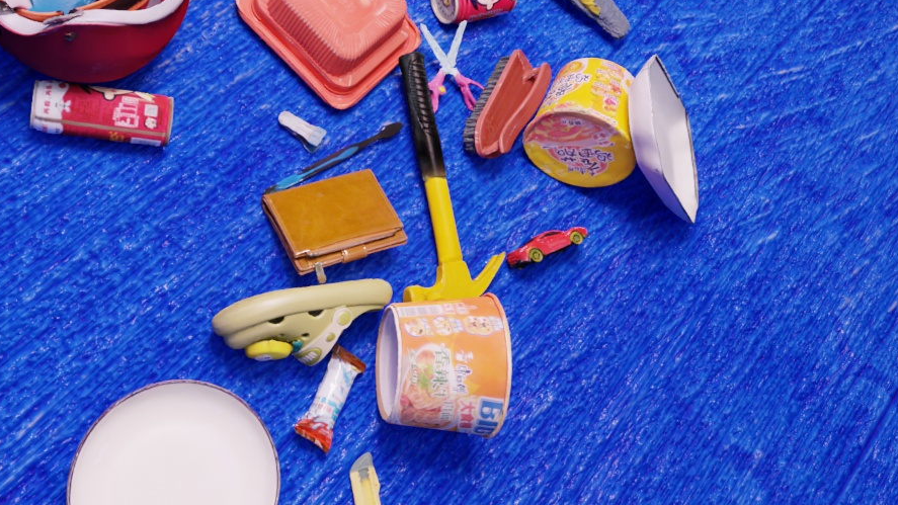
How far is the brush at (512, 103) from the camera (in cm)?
112.3
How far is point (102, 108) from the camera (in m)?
0.917
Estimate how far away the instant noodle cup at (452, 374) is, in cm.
96.1
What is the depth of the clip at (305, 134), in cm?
104.4
